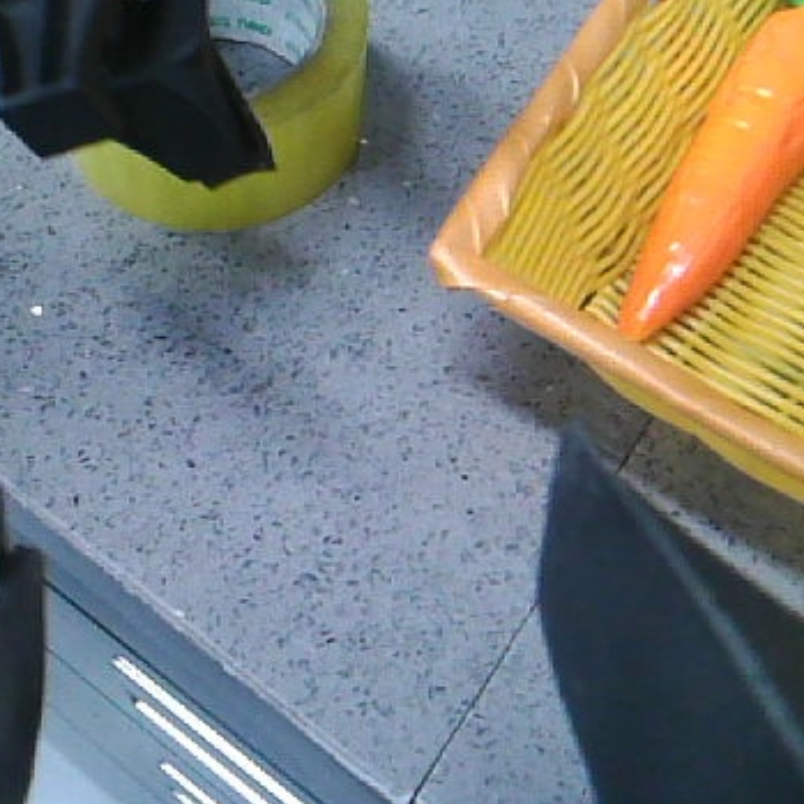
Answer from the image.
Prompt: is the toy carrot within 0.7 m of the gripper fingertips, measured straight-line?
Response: yep

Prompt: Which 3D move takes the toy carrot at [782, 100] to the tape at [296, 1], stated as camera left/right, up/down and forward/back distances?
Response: left: 0.152 m, up: 0.041 m, forward: 0.045 m

